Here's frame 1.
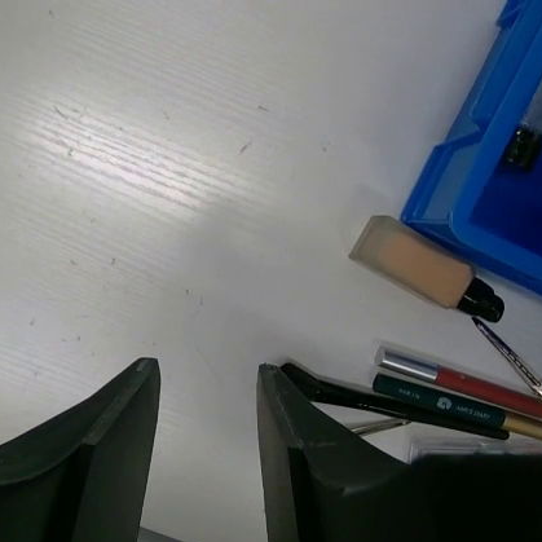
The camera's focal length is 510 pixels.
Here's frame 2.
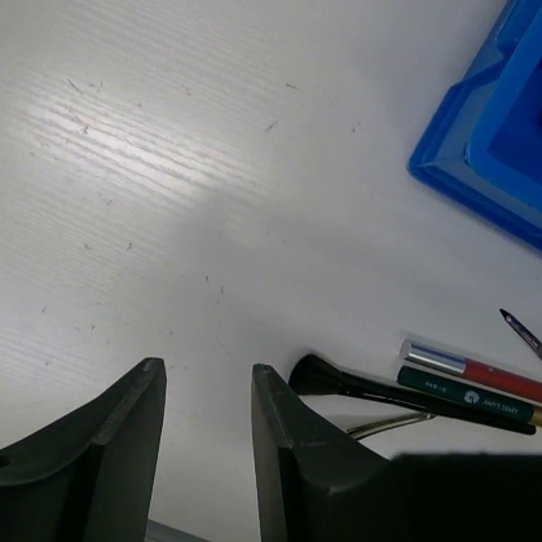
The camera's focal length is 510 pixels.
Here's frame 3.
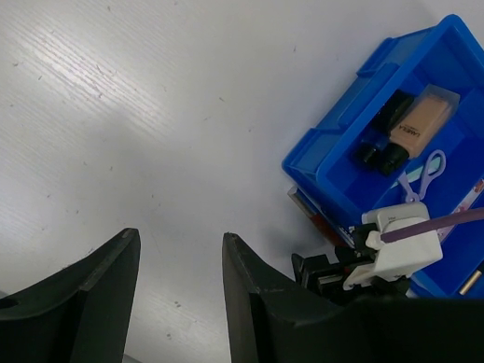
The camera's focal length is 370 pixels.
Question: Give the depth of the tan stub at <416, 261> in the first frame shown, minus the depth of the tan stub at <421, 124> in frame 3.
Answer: -49 millimeters

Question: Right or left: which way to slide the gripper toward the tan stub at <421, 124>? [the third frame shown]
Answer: right

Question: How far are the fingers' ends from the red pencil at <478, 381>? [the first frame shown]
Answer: ~266 millimeters

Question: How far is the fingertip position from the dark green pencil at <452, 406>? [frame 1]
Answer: ~256 millimeters

